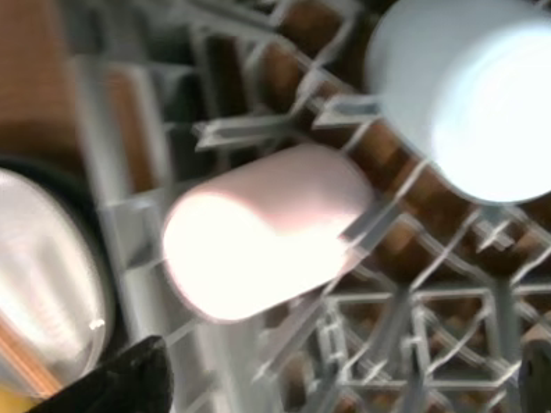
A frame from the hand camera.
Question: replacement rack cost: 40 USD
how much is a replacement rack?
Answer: 40 USD

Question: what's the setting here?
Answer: A grey plastic rack with a lattice base, sitting over a brown surface.

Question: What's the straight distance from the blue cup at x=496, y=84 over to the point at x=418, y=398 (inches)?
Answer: 7.1 inches

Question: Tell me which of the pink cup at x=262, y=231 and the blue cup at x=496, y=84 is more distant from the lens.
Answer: The pink cup

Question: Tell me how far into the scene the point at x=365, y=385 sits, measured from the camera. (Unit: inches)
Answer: 10.8 inches

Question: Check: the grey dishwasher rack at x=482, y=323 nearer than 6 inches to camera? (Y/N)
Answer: N

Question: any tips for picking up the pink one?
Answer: Grip it gently around its sides and lift it clear of the rack's prongs before moving it sideways.

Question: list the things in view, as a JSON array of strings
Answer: ["pink cup", "pale blue cup", "grey rack", "round shiny object with a dark rim"]

